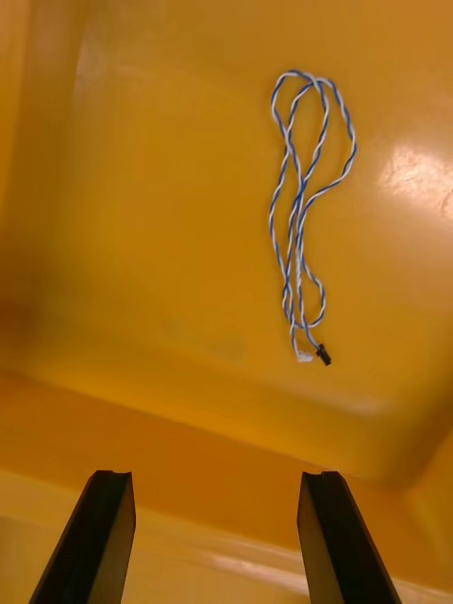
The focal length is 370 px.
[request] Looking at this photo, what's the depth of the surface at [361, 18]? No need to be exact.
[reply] Close to 6 in.
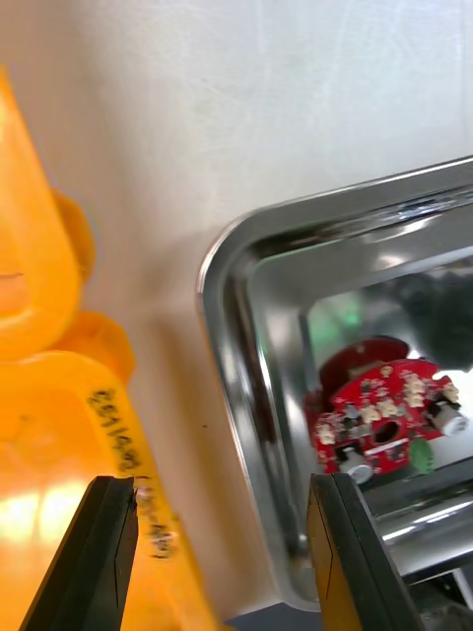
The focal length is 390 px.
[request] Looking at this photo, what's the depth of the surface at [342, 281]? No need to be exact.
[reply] Close to 8 in.
